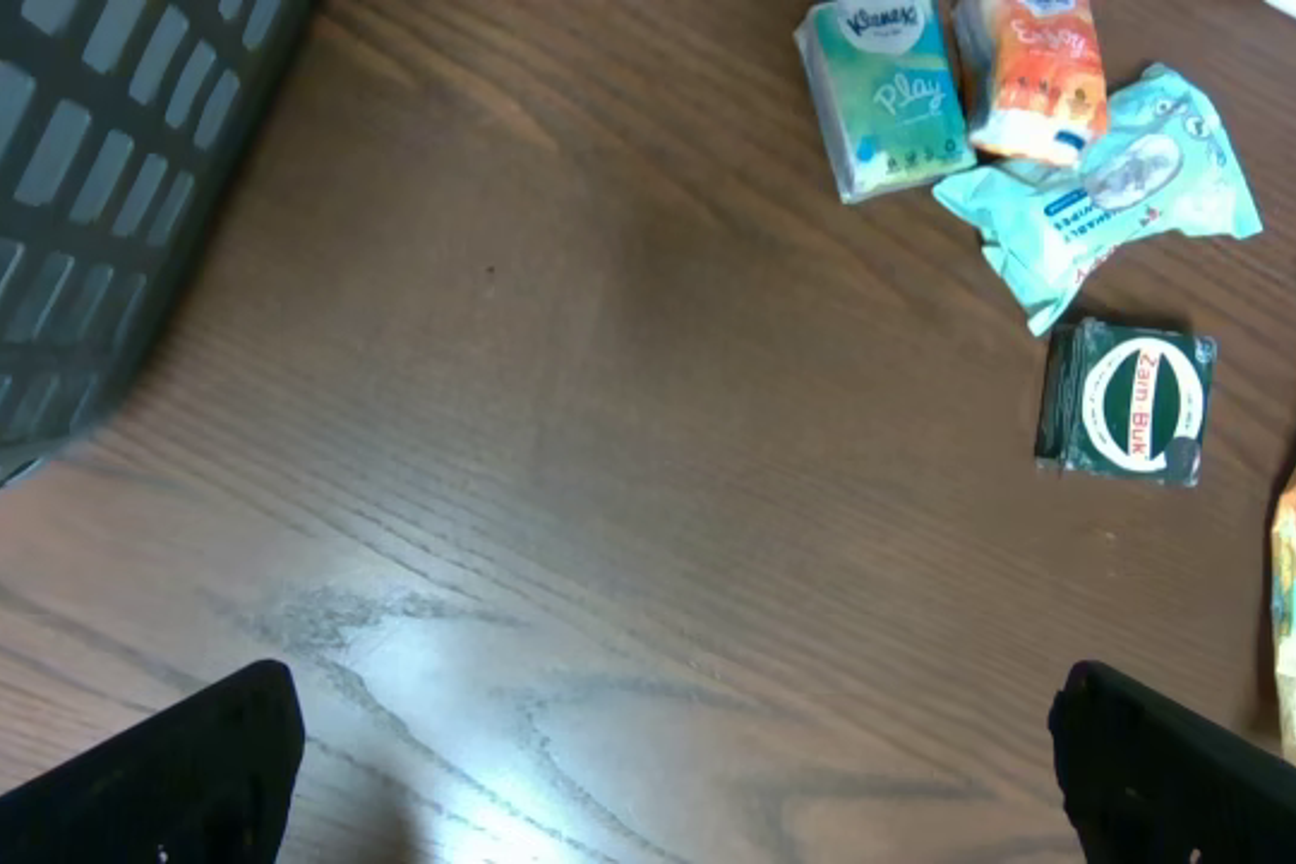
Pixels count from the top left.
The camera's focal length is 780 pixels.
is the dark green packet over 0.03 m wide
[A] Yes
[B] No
[A] Yes
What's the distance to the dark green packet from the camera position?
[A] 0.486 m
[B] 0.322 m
[B] 0.322 m
